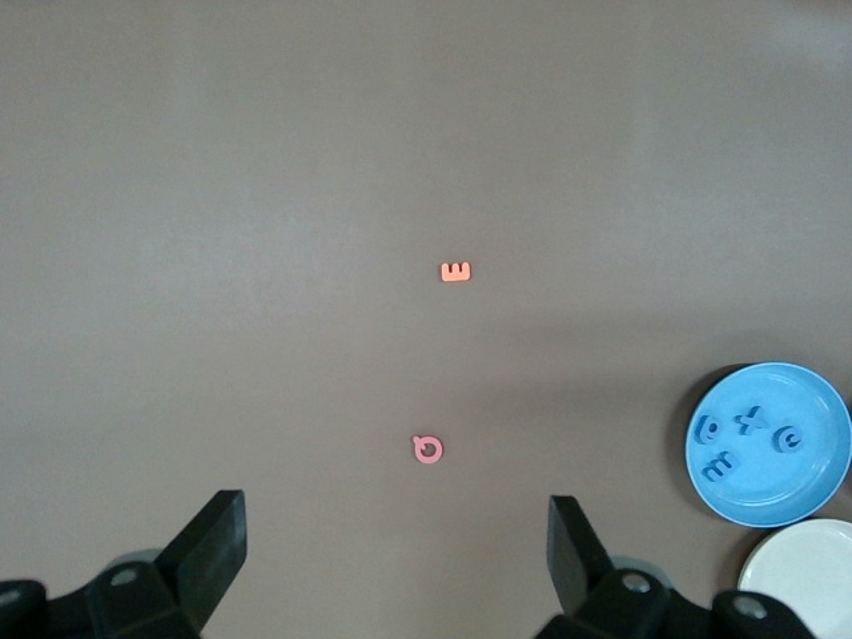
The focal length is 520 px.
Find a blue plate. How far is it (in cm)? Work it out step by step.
Position in the image: (770, 429)
Opposite edges: (768, 362), (768, 526)
Apparent span = 526 − 362 = 164 px
True span ≈ 20.0 cm
Depth = focal length × true span / apparent span = 520 × 20.0 / 164 = 63.4 cm
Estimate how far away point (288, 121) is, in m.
0.587
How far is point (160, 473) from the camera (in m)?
0.618
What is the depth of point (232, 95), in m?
0.583
